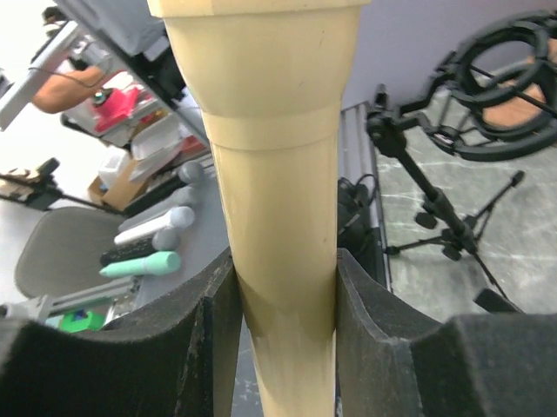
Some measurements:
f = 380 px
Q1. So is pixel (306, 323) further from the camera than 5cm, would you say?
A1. yes

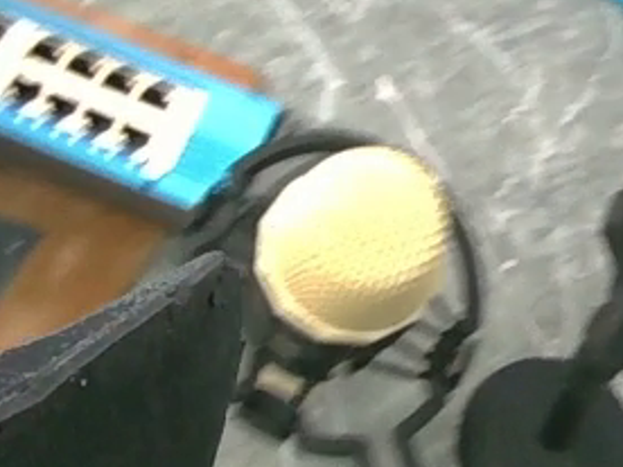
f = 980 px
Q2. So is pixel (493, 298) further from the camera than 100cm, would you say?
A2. no

